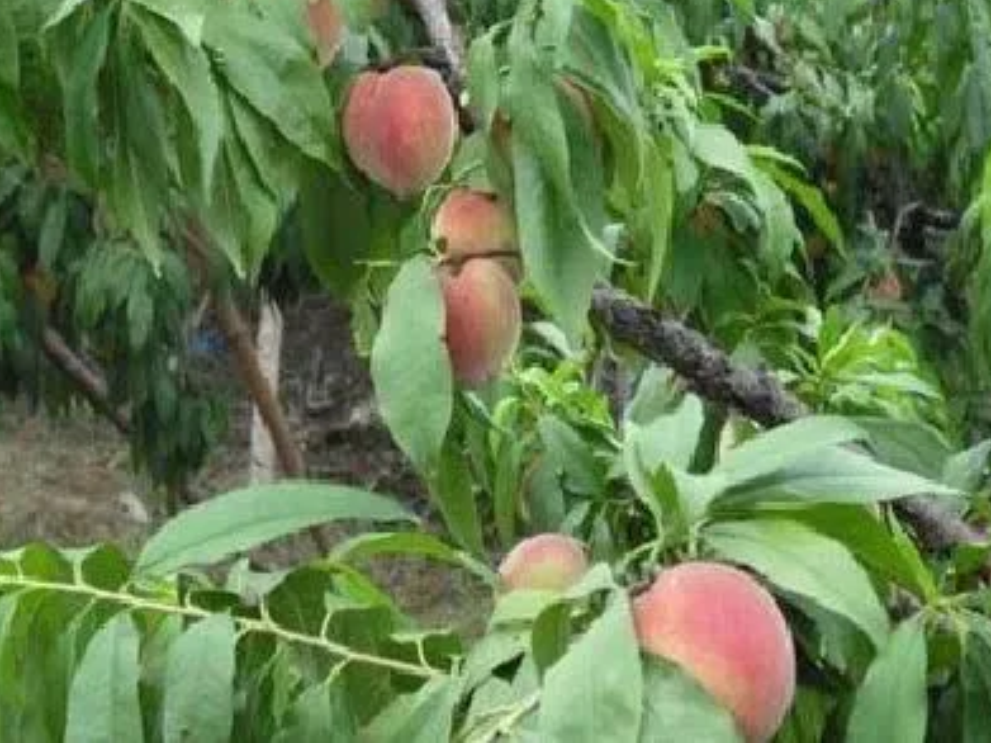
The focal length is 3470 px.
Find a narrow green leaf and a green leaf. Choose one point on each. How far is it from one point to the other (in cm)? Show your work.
Narrow green leaf: pixel (257, 521), depth ≈ 148.8 cm
Green leaf: pixel (553, 193), depth ≈ 167.1 cm
Gap in the image plane ≈ 19.0 cm
Depth gap = 167.1 − 148.8 = 18.3 cm
Total distance = √(gap in the image plane² + depth gap²) = √(19.0² + 18.3²) = 26.4 cm
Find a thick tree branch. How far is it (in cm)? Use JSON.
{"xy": [645, 318], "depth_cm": 179.5}
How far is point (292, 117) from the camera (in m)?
1.76
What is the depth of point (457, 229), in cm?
174.6
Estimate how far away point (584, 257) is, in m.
1.67
